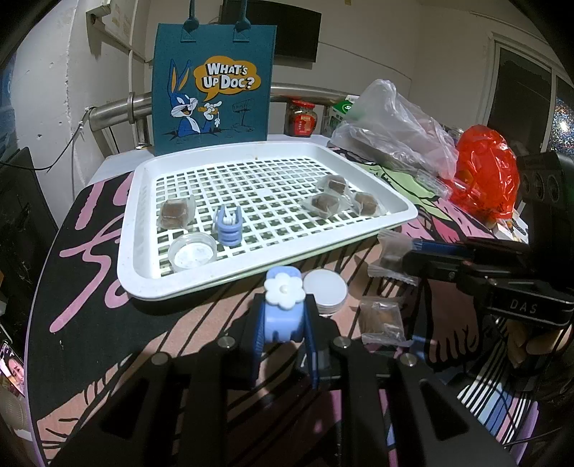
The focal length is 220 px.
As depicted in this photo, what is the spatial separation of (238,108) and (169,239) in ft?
1.188

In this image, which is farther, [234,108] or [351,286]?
[234,108]

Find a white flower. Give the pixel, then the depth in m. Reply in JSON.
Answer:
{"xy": [284, 291], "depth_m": 0.111}

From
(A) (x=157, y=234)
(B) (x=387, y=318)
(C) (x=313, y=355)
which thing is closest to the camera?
(C) (x=313, y=355)

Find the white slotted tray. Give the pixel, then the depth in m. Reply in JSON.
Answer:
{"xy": [144, 280], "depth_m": 0.121}

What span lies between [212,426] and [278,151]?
1.256 feet

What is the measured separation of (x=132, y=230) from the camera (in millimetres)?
153

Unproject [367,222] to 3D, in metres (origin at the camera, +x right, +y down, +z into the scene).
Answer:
(0.078, -0.019, 0.194)

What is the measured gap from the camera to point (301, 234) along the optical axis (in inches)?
8.27

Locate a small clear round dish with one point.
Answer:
(192,251)

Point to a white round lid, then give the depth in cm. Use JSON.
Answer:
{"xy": [325, 290], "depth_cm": 16.4}

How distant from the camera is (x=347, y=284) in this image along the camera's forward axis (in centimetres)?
17.1

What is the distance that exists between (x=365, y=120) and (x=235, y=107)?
11.85 inches

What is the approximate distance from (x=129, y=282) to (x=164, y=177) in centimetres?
21.2

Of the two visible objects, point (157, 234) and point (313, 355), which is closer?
point (313, 355)

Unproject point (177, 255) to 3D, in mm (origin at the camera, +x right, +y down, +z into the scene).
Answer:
(-90, 11, 170)

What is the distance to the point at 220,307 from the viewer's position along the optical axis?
15.6 centimetres

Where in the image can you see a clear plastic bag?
(395, 125)

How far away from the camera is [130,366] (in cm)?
10.5

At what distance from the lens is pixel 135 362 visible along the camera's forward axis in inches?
4.25

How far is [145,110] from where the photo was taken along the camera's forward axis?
368 mm

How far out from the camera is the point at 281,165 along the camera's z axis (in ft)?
1.108

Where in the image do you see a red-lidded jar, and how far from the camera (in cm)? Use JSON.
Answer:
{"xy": [300, 119], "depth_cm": 51.5}
